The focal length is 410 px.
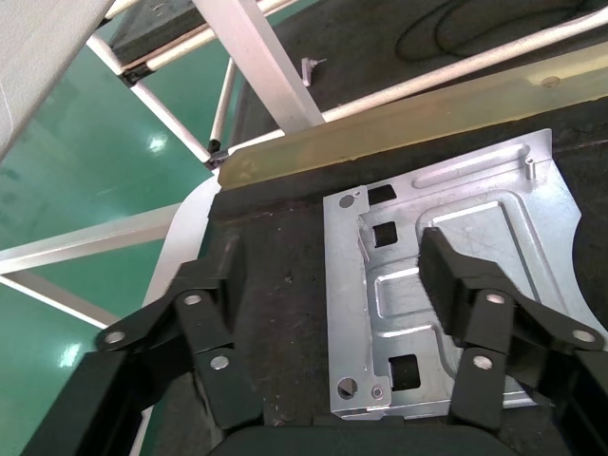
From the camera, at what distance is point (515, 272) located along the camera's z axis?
177 millimetres

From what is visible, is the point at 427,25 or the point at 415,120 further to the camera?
the point at 427,25

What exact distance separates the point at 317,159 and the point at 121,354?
0.199 m

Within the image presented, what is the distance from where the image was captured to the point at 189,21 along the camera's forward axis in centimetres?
73.2

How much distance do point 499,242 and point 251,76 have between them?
22.3 centimetres

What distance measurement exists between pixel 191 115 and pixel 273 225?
120.3 cm

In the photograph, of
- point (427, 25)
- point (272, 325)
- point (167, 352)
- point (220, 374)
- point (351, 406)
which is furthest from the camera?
point (427, 25)

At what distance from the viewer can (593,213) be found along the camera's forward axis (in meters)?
0.178

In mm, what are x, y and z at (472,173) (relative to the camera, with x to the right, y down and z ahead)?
(88, -28, 214)

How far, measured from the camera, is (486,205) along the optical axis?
201 mm

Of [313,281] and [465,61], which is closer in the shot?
[313,281]

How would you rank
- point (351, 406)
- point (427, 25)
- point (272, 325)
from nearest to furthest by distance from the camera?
point (351, 406) → point (272, 325) → point (427, 25)

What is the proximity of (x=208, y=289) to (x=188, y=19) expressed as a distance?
740 millimetres

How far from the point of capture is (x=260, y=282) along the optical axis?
0.808 ft

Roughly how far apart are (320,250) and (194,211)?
0.557ft

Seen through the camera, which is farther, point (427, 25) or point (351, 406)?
point (427, 25)

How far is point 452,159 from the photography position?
0.721ft

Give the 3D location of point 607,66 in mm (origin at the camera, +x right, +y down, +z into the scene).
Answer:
(160, -86, 216)

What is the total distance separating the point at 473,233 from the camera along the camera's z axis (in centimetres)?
19.7

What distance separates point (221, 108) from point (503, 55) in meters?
0.700

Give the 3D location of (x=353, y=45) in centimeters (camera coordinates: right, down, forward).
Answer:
(13.2, -48.5, 109.7)

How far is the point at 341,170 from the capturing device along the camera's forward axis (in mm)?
258

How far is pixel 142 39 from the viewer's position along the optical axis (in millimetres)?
754
